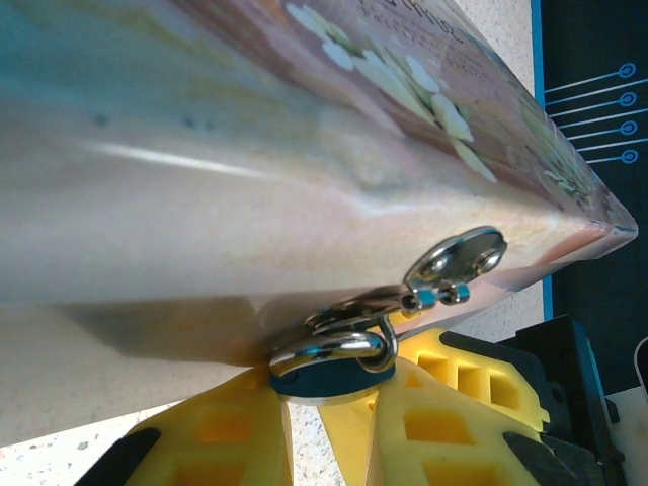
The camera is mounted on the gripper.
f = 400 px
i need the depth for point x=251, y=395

about 7.4 cm

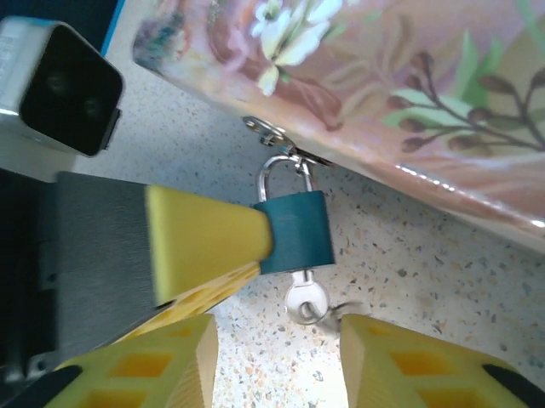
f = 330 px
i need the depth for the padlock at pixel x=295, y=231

about 10.5 cm

